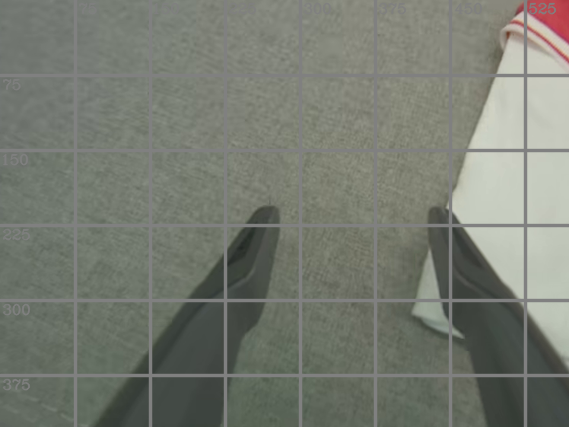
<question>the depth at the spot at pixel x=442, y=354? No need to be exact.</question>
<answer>~0.11 meters.</answer>
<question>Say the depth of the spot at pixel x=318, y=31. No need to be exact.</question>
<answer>~0.16 meters.</answer>
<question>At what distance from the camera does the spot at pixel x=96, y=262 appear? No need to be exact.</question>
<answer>~0.12 meters.</answer>
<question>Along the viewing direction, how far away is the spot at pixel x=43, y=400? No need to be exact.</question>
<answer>~0.11 meters.</answer>
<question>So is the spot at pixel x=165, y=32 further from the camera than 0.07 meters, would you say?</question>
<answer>Yes.</answer>
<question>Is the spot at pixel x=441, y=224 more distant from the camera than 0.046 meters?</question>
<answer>Yes.</answer>
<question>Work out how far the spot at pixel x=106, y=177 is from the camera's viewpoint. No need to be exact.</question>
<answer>~0.13 meters.</answer>
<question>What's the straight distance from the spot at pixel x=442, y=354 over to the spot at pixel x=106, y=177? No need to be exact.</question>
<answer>~0.12 meters.</answer>
